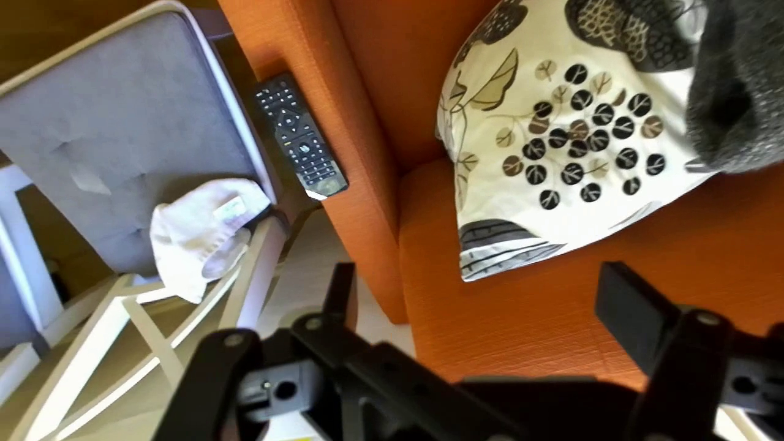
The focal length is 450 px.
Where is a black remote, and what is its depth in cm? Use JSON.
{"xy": [302, 134], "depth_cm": 54.3}
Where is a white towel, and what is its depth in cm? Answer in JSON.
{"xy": [190, 239], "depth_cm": 76.3}
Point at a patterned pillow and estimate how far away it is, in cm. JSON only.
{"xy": [569, 134], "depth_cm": 43.0}
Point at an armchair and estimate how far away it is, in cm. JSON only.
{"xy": [521, 331], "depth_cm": 46.5}
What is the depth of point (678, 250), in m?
0.46
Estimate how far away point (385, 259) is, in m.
0.68
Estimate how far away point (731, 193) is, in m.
0.48
